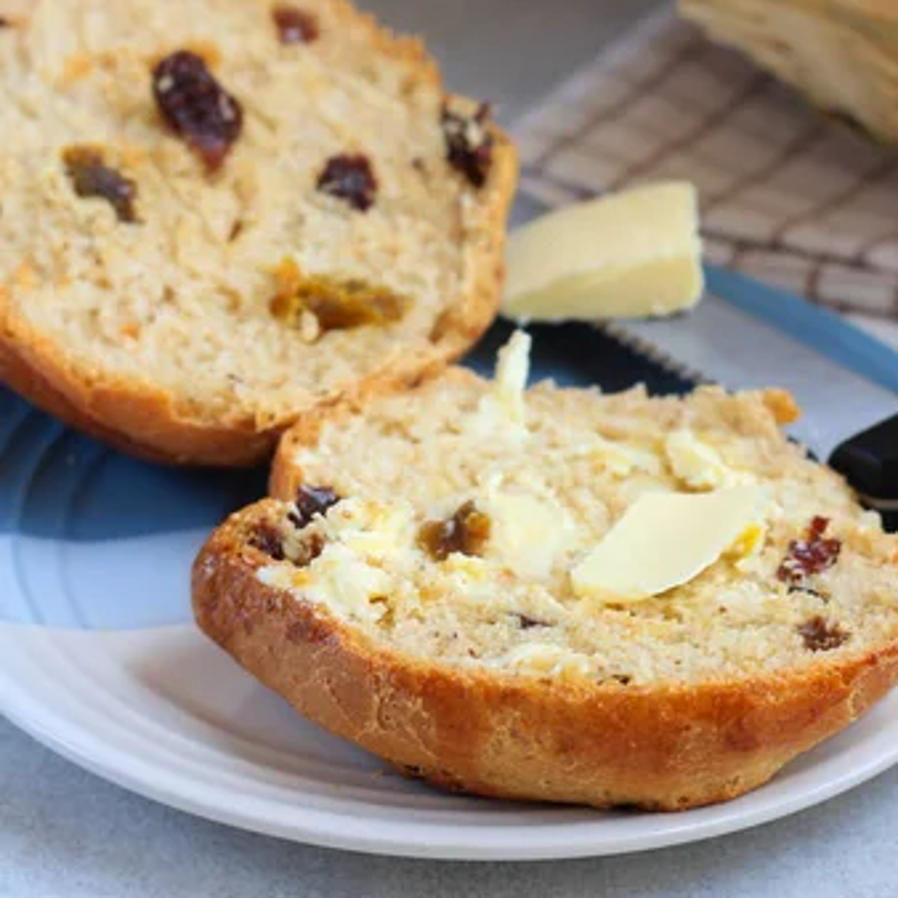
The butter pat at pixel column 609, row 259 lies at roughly 47 centimetres from the camera.
